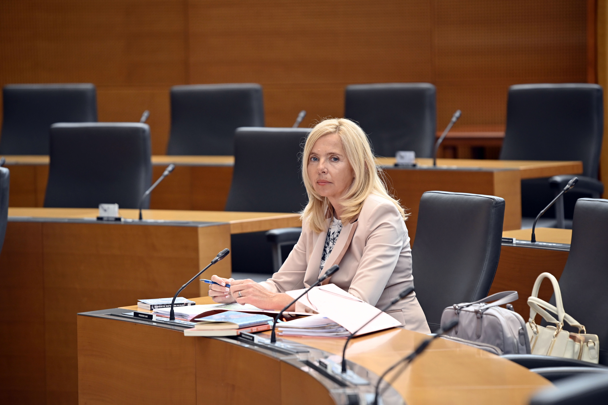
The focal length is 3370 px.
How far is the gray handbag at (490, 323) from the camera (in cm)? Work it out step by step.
Endpoints: (440, 323), (525, 323)
Physical size: about 24.1 cm
Apparent size = 525 - 440 = 85 px
Depth = focal length * physical size / apparent size = 3370 * 24.1 / 85 = 955.5 cm
